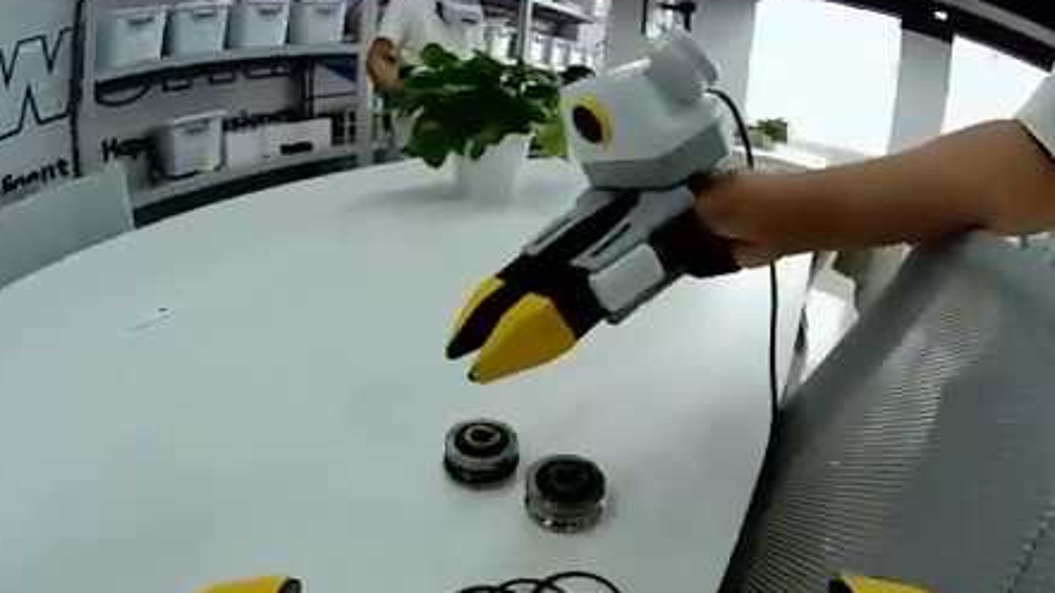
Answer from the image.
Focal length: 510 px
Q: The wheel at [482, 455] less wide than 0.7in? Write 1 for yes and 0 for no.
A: 0
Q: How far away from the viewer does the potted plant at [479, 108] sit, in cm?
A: 80.7cm.
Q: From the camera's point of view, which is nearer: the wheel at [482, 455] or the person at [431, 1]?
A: The wheel.
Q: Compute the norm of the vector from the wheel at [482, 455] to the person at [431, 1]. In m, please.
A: 1.735m.
